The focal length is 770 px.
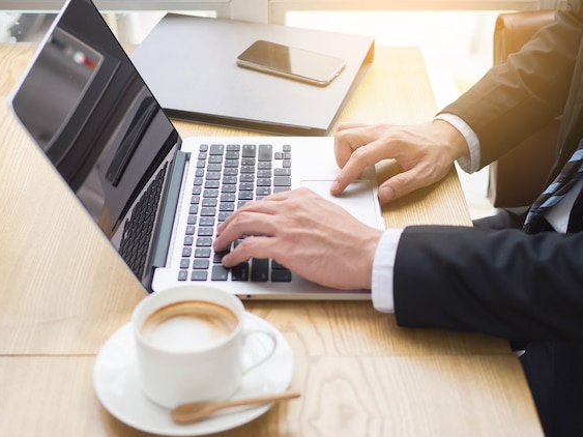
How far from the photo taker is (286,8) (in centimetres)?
163

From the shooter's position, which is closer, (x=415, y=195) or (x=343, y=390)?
(x=343, y=390)

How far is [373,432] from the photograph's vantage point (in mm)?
660

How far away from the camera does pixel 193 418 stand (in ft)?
2.10

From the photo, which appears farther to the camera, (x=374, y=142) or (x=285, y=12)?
(x=285, y=12)

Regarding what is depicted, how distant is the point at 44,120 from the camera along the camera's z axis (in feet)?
2.39

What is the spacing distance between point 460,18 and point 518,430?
1.28m

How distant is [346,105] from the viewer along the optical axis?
1.27 meters

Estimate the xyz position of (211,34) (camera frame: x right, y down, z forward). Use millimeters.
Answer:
(-148, -341, 1419)

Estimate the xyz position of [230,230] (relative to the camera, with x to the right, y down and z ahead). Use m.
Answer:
(-0.07, 0.01, 0.84)

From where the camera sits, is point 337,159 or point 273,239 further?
point 337,159

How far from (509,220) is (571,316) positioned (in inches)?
22.5

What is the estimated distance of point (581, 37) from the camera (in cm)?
117

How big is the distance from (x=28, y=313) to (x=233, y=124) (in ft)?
1.61

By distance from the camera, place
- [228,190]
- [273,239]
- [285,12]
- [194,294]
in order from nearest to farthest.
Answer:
[194,294] < [273,239] < [228,190] < [285,12]

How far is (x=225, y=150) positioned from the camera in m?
1.08

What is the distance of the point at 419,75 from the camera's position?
1.39m

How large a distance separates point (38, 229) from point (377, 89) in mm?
647

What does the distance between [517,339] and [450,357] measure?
73 millimetres

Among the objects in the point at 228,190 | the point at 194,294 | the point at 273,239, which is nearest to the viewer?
the point at 194,294

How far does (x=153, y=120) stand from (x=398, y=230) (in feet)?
1.21

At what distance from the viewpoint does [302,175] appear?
1.03 m

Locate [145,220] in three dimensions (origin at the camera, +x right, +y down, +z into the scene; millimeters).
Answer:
(-166, 2, 872)
